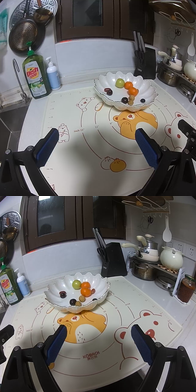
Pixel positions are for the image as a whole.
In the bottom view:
| the rack near (149, 262) depth value (cm) | 49.8 |
| depth at the knife block near (112, 259) (cm) | 52.0 |
| front-most of the spot at pixel (55, 278), the spot at pixel (92, 325) | spot at pixel (92, 325) |
